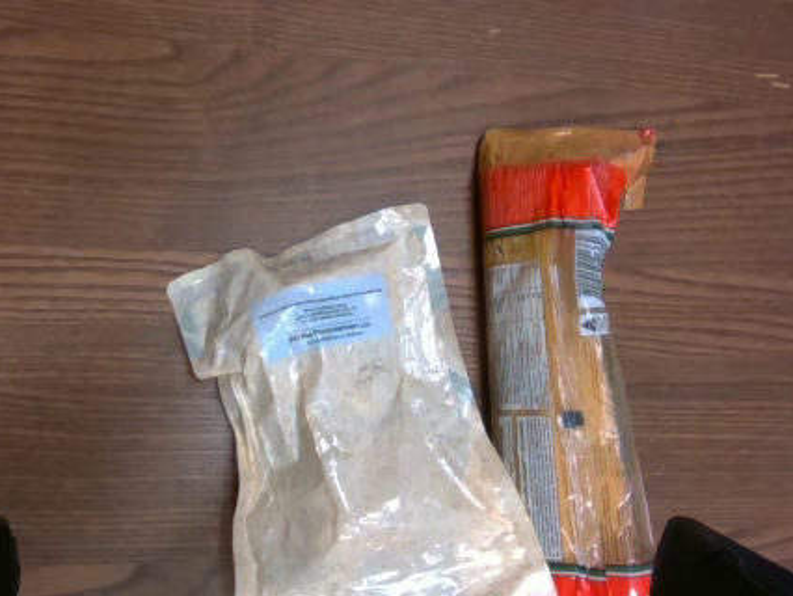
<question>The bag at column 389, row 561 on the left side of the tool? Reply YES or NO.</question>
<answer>NO</answer>
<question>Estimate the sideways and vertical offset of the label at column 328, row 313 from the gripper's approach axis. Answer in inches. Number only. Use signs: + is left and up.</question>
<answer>(-0.1, -2.1)</answer>
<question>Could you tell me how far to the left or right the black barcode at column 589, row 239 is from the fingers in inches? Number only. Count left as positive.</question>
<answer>-5.3</answer>
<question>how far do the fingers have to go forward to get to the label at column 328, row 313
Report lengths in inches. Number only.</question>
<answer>8.3</answer>
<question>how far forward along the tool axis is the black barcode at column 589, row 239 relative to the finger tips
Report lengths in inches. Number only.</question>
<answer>9.0</answer>
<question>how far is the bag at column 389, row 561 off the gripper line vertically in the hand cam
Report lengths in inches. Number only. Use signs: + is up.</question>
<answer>-6.2</answer>
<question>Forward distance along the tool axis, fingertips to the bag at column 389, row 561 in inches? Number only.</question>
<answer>5.8</answer>
